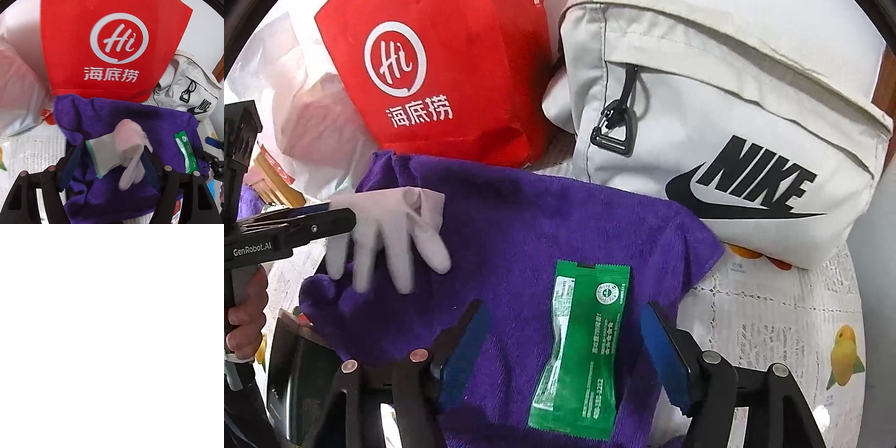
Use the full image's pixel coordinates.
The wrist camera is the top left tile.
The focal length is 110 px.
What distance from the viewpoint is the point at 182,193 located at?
130mm

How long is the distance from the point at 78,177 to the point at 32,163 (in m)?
0.099

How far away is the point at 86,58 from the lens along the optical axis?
0.468 feet

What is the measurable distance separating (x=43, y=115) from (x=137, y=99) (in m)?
0.214

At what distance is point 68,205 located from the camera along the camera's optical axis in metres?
0.090

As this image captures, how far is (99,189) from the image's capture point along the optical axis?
0.139 meters

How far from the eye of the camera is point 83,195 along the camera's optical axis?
11.1 cm

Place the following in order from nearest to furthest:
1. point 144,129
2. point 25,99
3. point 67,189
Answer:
point 67,189
point 25,99
point 144,129

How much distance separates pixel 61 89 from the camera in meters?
0.181

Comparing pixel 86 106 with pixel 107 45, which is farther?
pixel 86 106

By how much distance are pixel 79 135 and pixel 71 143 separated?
0.018 metres

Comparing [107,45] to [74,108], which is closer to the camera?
[107,45]

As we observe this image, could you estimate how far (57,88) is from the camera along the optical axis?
178mm

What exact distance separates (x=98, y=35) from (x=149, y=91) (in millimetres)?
169

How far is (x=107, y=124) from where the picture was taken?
21.0 cm

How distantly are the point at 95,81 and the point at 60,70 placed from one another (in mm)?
65

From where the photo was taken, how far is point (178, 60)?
0.632ft

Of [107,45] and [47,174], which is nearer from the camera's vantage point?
[47,174]

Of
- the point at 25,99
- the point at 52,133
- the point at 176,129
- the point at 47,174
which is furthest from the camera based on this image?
the point at 176,129

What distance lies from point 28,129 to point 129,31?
0.831 ft

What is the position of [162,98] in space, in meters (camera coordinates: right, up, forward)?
(0.141, 0.040, 0.273)

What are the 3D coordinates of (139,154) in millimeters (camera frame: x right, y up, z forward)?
(31, -47, 108)

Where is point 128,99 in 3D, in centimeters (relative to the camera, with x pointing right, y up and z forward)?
(3.7, 2.8, 23.8)
